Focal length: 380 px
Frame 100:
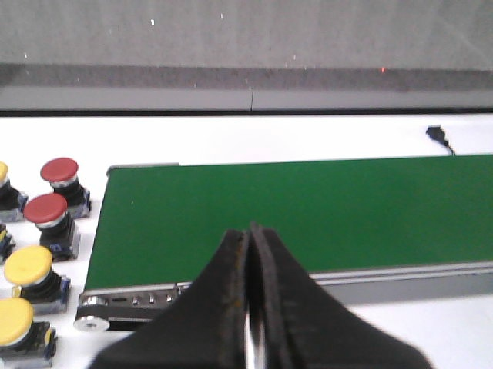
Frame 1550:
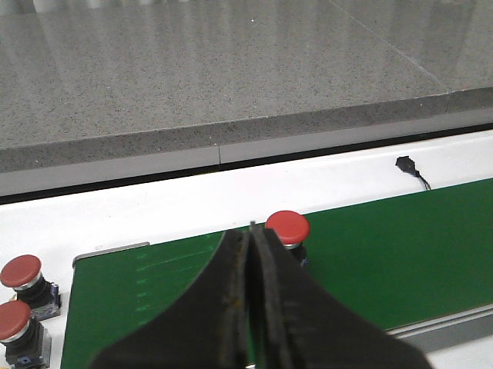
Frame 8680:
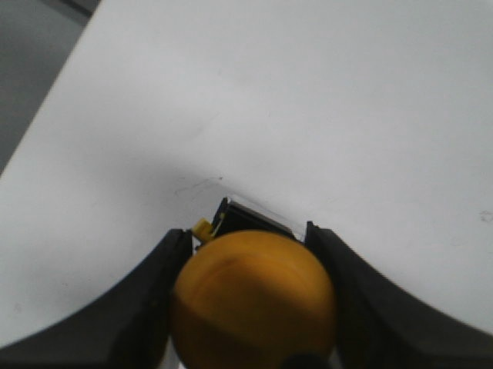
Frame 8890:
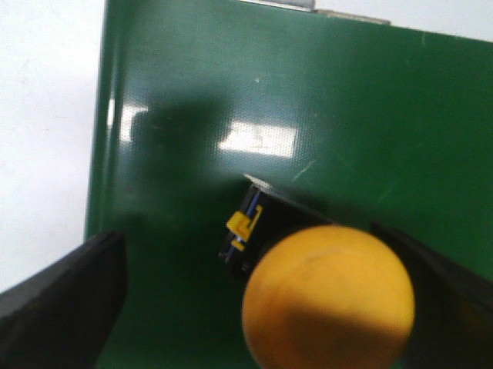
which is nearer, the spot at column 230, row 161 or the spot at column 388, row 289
The spot at column 388, row 289.
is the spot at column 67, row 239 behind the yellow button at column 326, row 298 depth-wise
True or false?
True.
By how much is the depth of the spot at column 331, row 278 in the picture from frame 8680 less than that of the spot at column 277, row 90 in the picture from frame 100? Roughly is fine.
51cm.
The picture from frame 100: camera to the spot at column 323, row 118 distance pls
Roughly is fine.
About 64cm.
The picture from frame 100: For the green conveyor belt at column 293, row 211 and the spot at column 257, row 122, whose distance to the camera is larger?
The spot at column 257, row 122.
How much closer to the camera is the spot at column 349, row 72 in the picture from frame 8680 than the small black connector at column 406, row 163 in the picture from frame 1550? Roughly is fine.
41cm.
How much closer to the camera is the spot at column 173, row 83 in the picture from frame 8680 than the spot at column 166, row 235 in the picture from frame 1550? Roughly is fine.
33cm.
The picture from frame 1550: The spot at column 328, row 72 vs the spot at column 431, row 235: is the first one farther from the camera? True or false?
True.
